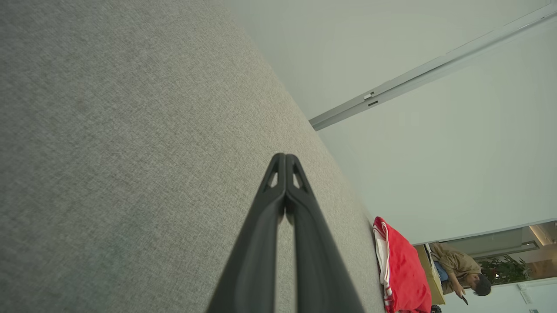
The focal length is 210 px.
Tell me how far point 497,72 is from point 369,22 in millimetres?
439

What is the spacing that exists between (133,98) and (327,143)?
0.826m

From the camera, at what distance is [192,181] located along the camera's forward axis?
168 millimetres

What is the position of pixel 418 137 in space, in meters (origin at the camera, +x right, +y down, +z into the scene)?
(0.542, -0.054, 0.820)

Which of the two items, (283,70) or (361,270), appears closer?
(361,270)

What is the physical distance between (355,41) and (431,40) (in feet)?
0.706

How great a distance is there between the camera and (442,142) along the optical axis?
0.816 m

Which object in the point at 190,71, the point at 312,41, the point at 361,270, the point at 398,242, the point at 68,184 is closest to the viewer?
the point at 68,184

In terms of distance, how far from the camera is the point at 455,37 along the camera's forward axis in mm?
595

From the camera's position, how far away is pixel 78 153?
0.116m

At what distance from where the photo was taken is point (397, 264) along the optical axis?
474 millimetres

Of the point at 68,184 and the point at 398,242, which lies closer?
the point at 68,184

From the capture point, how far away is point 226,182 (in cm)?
19.4

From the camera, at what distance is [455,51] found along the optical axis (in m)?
0.619

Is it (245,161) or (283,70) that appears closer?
(245,161)

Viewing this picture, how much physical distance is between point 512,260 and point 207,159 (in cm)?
378.9

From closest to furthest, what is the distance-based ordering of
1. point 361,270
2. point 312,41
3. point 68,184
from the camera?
1. point 68,184
2. point 361,270
3. point 312,41

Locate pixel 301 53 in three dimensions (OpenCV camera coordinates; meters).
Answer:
(0.075, -0.319, 0.691)

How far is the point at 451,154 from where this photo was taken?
2.759 feet

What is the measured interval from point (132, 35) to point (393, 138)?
2.908 ft

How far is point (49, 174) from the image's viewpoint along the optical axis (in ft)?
0.340

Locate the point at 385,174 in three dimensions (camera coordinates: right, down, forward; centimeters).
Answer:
(47.9, 10.6, 95.9)
